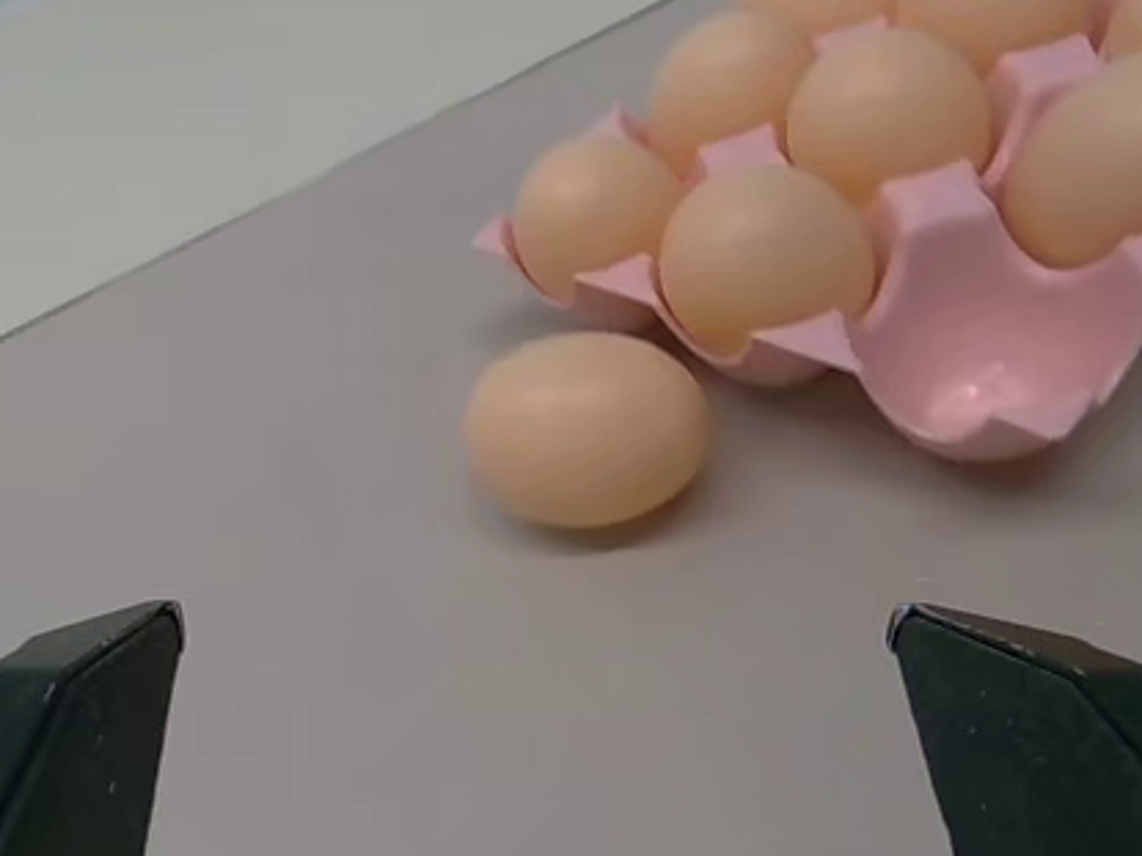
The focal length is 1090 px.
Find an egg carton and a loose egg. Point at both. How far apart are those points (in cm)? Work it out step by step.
Egg carton: at (986, 361), depth ≈ 21.3 cm
Loose egg: at (587, 428), depth ≈ 21.0 cm
Difference across the image ≈ 8.1 cm
Depth difference = 21.3 − 21.0 = 0.3 cm
Total distance = √(difference across the image² + depth difference²) = √(8.1² + 0.3²) = 8.1 cm
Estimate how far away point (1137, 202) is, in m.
0.198
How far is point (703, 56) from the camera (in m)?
0.249
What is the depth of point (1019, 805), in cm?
8.3
